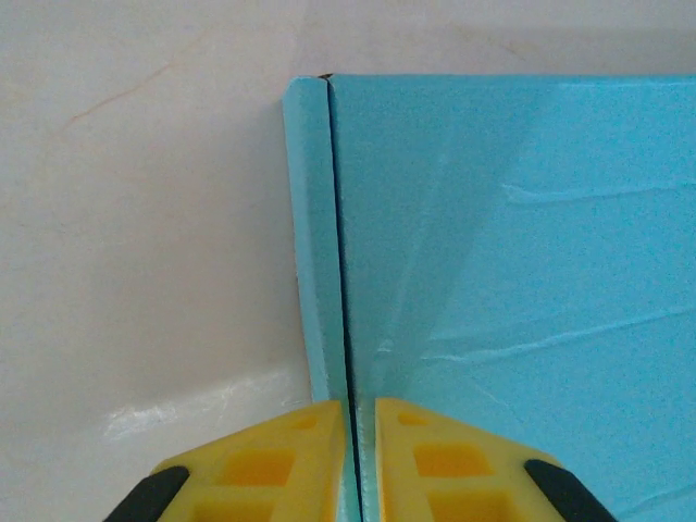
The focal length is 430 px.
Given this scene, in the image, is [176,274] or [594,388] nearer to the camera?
[176,274]

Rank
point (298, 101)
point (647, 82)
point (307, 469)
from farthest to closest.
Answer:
point (647, 82)
point (298, 101)
point (307, 469)

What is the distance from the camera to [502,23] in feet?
0.38

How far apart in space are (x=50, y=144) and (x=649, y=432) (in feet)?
0.62

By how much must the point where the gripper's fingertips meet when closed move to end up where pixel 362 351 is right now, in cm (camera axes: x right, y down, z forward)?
(0.2, -1.3, 0.8)

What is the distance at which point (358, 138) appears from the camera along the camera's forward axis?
9.2cm

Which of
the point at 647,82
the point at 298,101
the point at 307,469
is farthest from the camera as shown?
the point at 647,82

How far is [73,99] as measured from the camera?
0.292 ft

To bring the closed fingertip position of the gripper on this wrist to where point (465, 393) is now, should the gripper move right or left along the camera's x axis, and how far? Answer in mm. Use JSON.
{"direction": "right", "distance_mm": 30}

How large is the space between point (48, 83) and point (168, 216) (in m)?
0.04

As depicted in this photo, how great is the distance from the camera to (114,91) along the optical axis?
9.1cm

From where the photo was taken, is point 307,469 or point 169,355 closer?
point 307,469

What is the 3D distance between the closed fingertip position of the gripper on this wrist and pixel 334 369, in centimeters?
1.3

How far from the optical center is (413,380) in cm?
10.7

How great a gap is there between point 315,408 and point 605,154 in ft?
0.32

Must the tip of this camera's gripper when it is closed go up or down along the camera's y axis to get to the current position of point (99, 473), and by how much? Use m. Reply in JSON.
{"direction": "down", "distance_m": 0.019}

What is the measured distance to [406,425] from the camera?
0.08m

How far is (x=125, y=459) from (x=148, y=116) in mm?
84

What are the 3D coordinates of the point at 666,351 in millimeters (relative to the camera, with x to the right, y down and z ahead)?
(102, 29, 135)

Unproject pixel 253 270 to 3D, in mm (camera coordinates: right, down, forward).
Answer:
(-24, 2, 108)

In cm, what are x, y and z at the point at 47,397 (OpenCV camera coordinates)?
(-7.1, 3.2, 9.9)

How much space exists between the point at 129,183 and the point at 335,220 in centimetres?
4.7

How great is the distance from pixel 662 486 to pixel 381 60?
171 mm

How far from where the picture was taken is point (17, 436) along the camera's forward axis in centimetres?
9.9

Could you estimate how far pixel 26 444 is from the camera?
100mm

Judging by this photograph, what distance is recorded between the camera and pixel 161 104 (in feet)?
0.31
